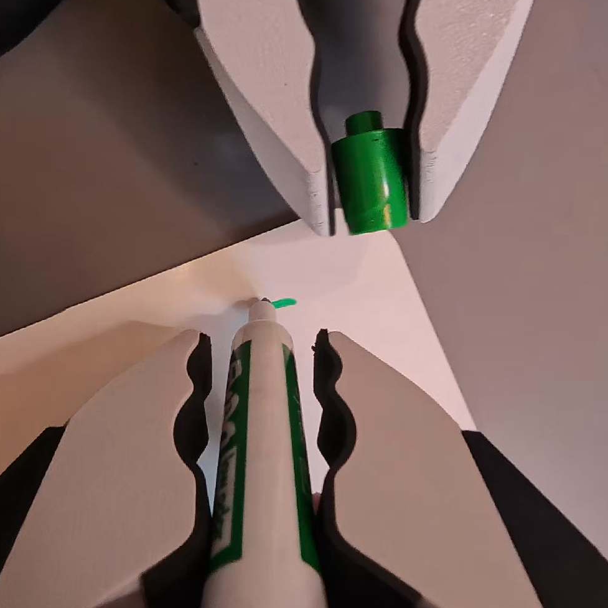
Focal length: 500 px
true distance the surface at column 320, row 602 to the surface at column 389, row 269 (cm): 12.5
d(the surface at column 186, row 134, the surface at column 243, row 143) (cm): 1.9
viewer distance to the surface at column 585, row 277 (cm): 18.8
